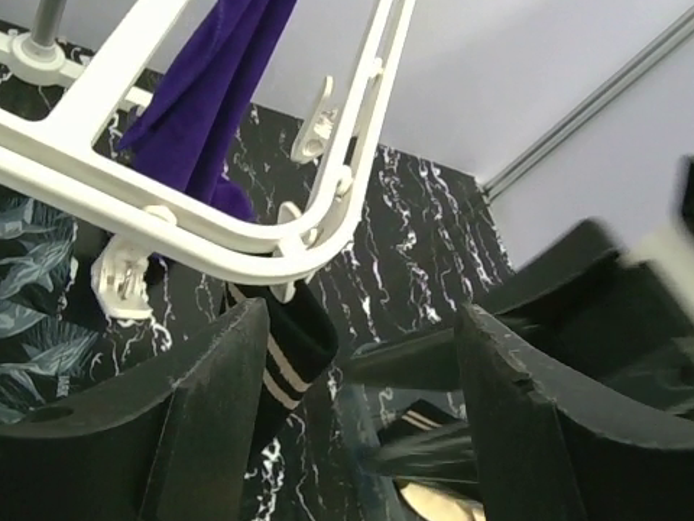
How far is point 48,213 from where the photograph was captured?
1.915 feet

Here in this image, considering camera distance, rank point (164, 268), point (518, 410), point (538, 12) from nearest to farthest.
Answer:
point (518, 410) → point (164, 268) → point (538, 12)

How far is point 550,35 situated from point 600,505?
0.964 m

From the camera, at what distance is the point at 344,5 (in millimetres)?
765

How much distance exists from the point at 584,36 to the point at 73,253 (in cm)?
83.0

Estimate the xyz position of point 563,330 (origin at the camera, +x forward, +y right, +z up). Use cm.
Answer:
(23.7, 9.2, -3.0)

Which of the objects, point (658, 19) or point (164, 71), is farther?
point (658, 19)

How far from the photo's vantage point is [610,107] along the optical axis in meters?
1.016

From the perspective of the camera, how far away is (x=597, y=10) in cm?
86.2

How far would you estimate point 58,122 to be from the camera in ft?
0.559

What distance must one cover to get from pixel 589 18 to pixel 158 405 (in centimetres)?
98.3

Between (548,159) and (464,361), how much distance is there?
1.065 m

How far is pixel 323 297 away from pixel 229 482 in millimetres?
631

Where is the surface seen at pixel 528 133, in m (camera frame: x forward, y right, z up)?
(1.093, 0.359, 0.251)

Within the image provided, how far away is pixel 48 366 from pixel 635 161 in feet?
3.077

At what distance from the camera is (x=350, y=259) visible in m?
0.813

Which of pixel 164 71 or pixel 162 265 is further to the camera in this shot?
pixel 164 71

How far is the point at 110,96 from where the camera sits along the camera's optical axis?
18.7cm

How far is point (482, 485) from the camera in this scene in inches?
4.61

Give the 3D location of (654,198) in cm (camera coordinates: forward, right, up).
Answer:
(93.1, 52.3, 10.5)

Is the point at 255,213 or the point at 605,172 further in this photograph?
the point at 605,172

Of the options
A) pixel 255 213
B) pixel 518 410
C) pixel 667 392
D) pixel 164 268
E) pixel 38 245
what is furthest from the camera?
pixel 255 213

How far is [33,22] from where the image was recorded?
2.060ft
